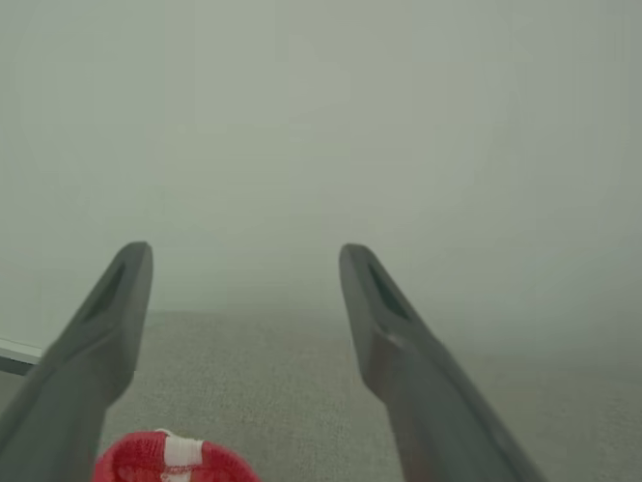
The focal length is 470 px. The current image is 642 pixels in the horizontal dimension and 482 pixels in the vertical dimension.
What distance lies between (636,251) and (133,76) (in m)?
0.496

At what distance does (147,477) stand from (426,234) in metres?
0.349

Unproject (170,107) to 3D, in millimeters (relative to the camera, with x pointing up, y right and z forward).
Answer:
(135, -150, 450)

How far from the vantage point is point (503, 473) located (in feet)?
0.212

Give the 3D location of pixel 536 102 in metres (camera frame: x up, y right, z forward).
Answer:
(0.114, 0.174, 0.420)

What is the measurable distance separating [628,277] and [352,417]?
327 mm

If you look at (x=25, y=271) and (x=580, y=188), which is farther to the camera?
(x=25, y=271)

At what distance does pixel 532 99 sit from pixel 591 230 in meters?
0.135

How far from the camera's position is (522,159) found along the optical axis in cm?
44.3

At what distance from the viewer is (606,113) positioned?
419 millimetres

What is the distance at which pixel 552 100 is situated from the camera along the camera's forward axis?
419 mm

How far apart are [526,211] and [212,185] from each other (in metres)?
0.299

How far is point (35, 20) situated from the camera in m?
0.422

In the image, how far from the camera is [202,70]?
431mm

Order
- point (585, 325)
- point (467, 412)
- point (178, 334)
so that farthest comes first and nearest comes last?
point (585, 325) > point (178, 334) > point (467, 412)

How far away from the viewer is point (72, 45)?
430mm

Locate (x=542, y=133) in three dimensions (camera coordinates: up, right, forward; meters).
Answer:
(0.090, 0.183, 0.431)

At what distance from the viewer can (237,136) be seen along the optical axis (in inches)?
18.00

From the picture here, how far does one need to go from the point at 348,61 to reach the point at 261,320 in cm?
30.0

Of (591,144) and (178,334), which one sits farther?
(591,144)

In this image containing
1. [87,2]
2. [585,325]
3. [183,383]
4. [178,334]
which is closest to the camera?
[183,383]

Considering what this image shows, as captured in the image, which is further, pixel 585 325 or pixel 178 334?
pixel 585 325

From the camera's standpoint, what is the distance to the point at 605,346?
517 millimetres
